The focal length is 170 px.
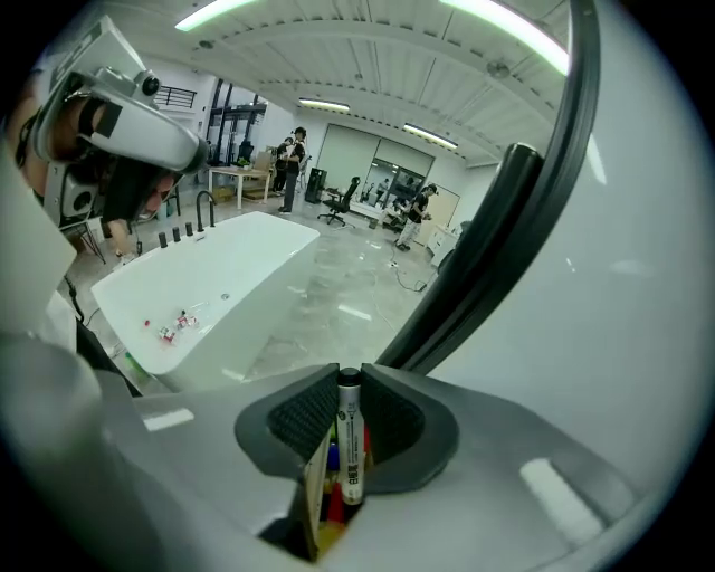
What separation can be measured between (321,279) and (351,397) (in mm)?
1866

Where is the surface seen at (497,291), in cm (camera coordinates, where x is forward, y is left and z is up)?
(6.3, -6.5, -0.4)

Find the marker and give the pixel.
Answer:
(351, 441)

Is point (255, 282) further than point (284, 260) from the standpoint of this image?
No

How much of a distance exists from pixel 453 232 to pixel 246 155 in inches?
242.89

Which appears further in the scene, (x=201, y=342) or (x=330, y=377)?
(x=201, y=342)

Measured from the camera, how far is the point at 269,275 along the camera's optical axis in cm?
87.7

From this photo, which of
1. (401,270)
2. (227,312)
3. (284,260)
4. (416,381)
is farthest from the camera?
(401,270)

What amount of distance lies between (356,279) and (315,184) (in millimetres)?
3808

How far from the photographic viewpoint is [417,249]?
13.002 ft

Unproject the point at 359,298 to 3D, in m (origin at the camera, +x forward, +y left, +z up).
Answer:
(1.830, -0.043, -0.175)

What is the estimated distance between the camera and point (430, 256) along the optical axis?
12.767ft

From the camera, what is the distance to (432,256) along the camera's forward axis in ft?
12.905

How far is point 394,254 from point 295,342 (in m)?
2.596

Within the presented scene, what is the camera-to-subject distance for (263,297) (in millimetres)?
879

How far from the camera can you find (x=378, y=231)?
13.668ft

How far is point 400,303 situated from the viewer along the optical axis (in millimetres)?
1979

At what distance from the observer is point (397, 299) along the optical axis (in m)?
2.017
